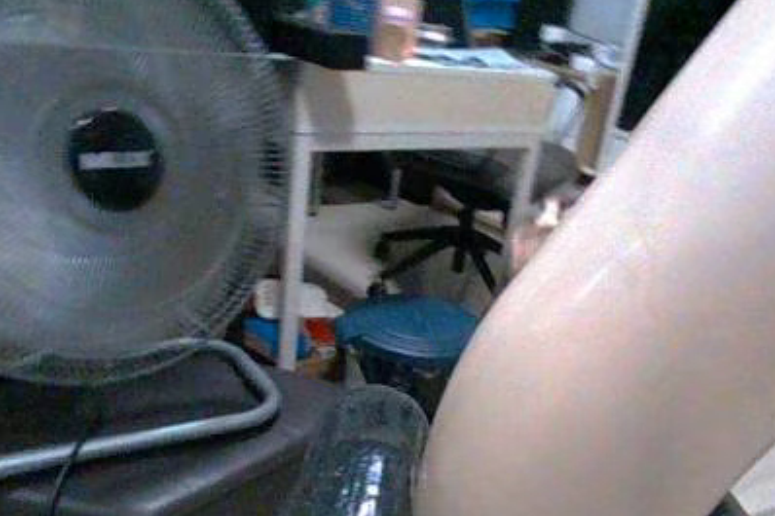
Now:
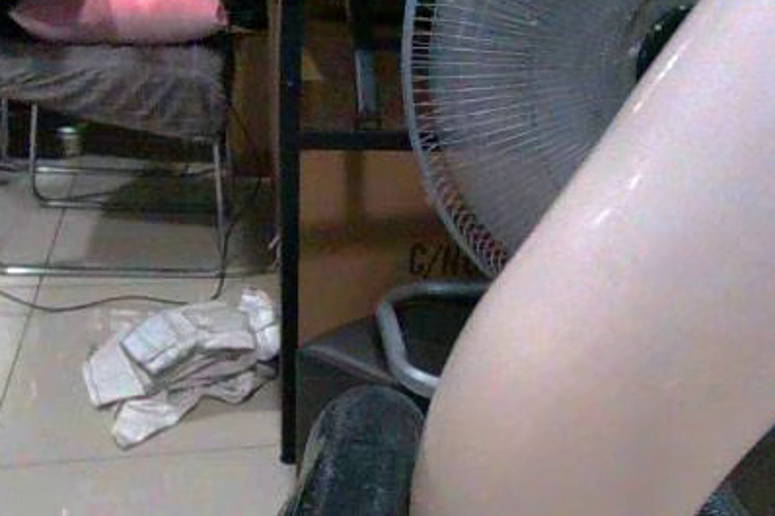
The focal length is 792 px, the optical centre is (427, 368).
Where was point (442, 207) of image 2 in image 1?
out of view
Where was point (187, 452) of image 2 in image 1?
out of view
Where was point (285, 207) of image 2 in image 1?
out of view
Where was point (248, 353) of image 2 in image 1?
out of view
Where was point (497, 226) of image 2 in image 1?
out of view
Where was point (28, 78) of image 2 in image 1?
out of view
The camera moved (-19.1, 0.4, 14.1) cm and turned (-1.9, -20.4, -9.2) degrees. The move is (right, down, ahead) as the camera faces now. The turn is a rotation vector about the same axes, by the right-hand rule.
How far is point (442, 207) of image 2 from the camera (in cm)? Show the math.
In image 1: out of view, so can't triangulate
Depth by eye ≈ 67.6 cm
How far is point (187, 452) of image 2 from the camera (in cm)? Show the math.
In image 1: out of view, so can't triangulate
Depth by eye ≈ 111.5 cm
